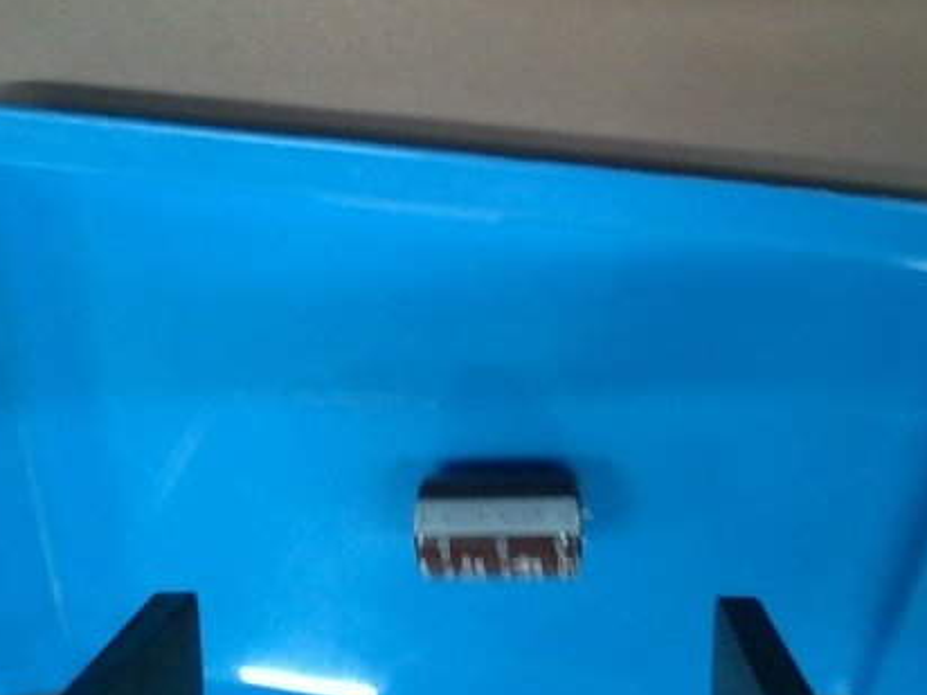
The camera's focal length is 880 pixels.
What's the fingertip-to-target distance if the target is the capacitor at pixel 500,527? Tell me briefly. My estimate: 8.6cm.
